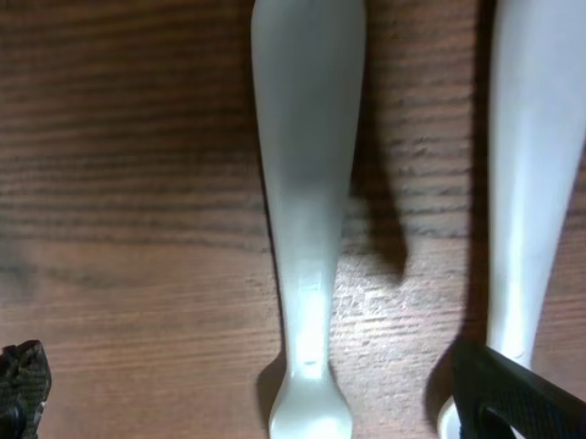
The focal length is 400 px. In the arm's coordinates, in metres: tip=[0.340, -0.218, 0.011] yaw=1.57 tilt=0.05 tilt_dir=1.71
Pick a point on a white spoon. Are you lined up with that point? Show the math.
White spoon: at (553, 32)
Spot straight below the gripper: (235, 312)
Gap right in the image ≈ 0.061 m
Gap up in the image ≈ 0.072 m
Image right, in the arm's axes = (cos(yaw), sin(yaw)) = (cos(1.57), sin(1.57)) = (0.001, 1.000)
Image up, in the arm's axes = (-sin(yaw), cos(yaw)) = (-1.000, 0.001)
Move = gap right · image right + gap up · image up = 0.061 · (0.001, 1.000) + 0.072 · (-1.000, 0.001) = (-0.072, 0.061) m
Goal = tip + move = (0.340, -0.218) + (-0.072, 0.061) = (0.268, -0.157) m
Distance to move = √((-0.072)² + 0.061²) = 0.094 m
Lined up (within 0.02 m)? 0.094 ≥ 0.02, so no
